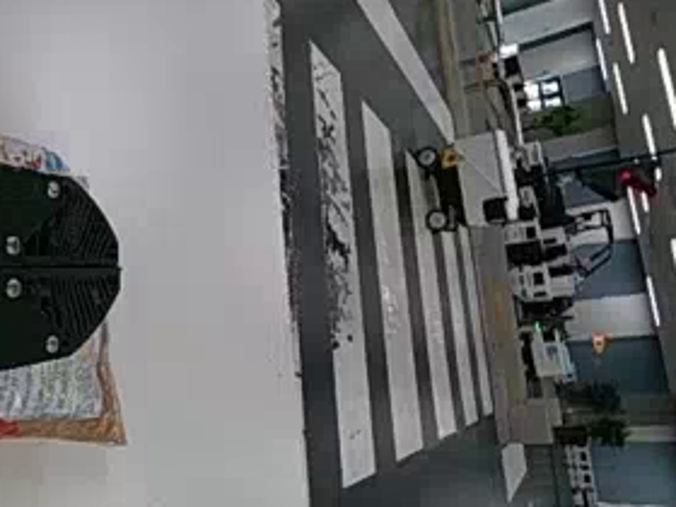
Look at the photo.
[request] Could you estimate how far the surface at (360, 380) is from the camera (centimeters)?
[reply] Somewhere near 269.6 cm.
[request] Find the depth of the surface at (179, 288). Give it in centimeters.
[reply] Roughly 41.8 cm.
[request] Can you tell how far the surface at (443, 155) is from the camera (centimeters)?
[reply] Maybe 451.7 cm.
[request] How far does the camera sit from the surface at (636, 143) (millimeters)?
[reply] The depth is 11292 mm.
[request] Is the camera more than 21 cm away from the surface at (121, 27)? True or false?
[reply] true
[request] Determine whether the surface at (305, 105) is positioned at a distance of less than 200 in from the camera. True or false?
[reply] true
